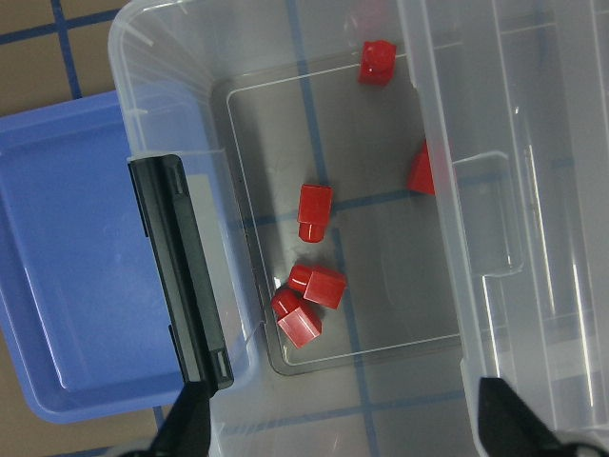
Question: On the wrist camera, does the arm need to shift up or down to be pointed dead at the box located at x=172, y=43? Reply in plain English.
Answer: Move the hand up.

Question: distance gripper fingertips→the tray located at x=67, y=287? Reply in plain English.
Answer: approx 42.8 centimeters

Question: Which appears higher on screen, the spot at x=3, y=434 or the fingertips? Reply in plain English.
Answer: The fingertips are higher in the photo.

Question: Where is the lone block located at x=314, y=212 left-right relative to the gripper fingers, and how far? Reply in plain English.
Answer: I'd say 0.7 centimeters to the left.

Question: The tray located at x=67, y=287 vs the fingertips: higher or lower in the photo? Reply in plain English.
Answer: In the photo, the tray located at x=67, y=287 appears higher than the fingertips.

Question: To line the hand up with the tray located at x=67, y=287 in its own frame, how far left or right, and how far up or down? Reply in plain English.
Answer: Move 28.0 centimeters to the left and 4.2 centimeters down.

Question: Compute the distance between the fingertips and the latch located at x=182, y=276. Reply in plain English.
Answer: The latch located at x=182, y=276 is 17.8 centimeters away.

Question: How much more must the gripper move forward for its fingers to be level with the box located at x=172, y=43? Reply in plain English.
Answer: 19.1 centimeters.

